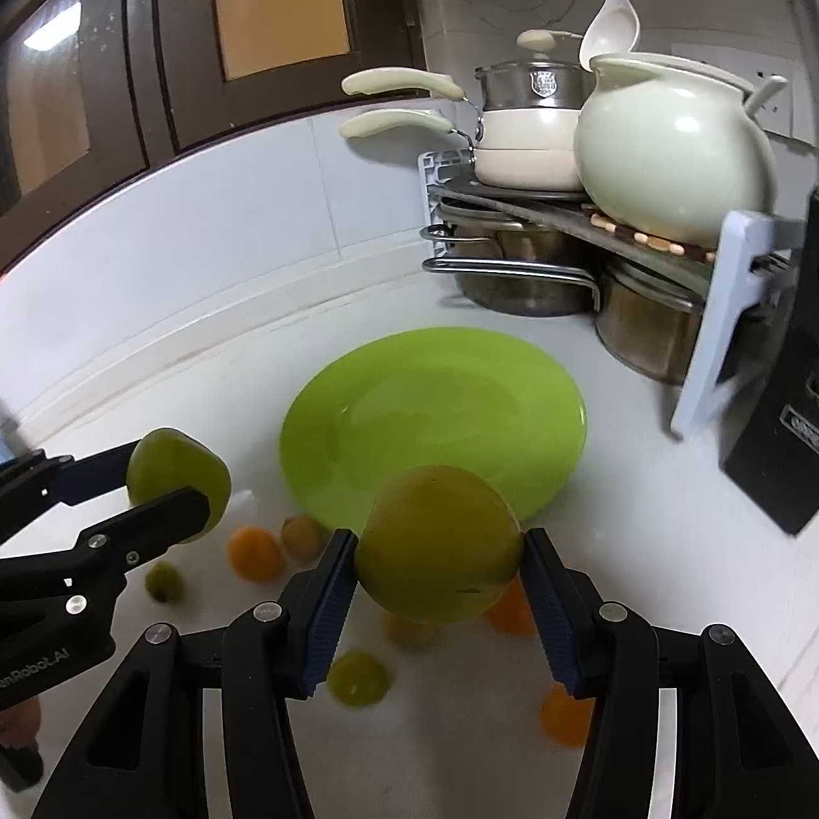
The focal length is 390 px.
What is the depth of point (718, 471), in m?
0.23
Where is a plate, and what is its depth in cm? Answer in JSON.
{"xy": [434, 421], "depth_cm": 28.8}
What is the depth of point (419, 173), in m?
0.40
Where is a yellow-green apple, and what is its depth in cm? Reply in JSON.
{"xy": [438, 545], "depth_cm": 9.7}
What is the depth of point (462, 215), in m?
0.34
